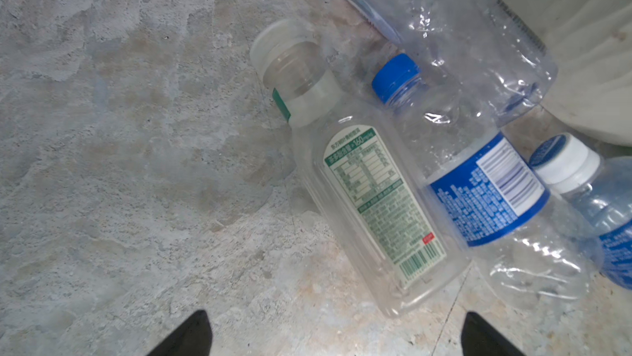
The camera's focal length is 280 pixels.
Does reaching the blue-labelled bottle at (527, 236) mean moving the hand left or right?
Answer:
right
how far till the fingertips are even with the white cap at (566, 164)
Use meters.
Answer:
approximately 0.08 meters
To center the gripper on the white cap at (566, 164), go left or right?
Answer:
right
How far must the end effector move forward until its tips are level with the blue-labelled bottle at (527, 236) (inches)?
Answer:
approximately 2 inches
